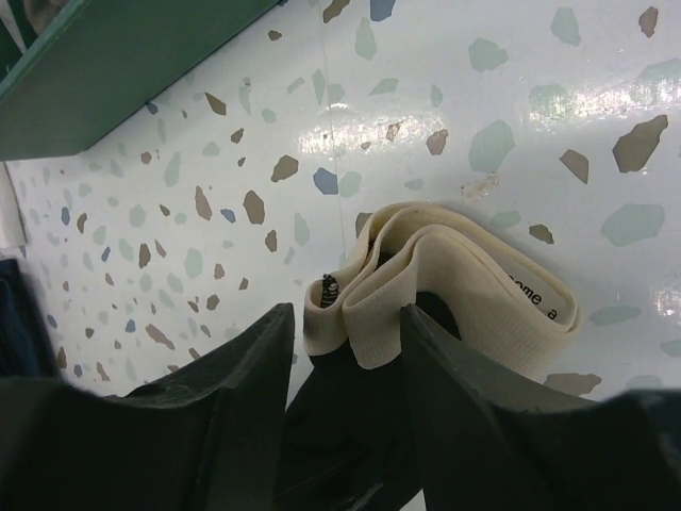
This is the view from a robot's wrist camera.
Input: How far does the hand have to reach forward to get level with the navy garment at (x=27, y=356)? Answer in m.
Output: 0.092 m
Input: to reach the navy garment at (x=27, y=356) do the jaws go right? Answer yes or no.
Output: no
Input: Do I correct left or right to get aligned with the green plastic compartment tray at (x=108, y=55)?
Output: left
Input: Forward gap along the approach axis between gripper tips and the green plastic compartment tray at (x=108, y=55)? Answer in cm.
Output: 10.3 cm
